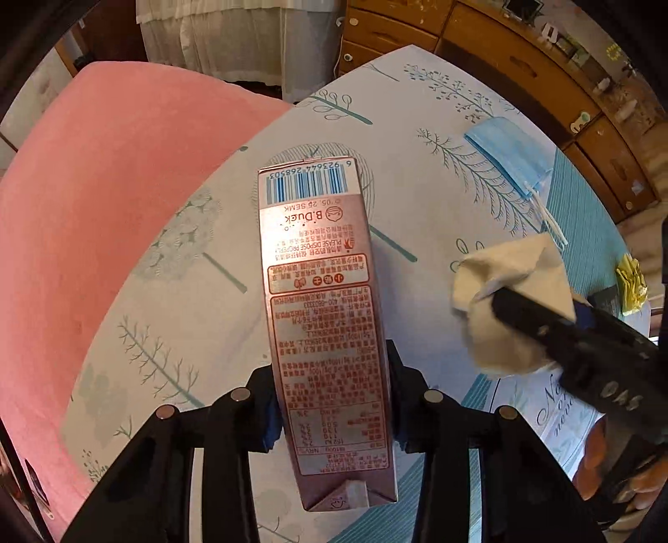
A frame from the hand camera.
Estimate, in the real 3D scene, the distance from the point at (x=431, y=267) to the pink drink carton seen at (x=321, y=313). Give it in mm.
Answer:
111
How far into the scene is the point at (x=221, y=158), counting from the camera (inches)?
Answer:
12.3
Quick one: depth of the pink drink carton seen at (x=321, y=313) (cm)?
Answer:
7.8
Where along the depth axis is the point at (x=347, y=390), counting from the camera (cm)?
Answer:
7.7
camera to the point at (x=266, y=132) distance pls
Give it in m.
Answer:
0.178
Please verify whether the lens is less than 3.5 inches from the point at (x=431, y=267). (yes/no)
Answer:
No
